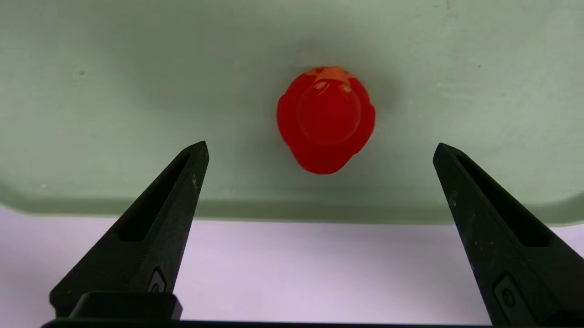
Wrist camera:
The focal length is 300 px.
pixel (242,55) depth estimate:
0.145 m
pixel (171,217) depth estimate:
0.084 m
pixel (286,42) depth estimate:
0.141 m
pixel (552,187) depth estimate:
0.164 m
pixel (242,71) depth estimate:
0.149 m
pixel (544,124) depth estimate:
0.149 m
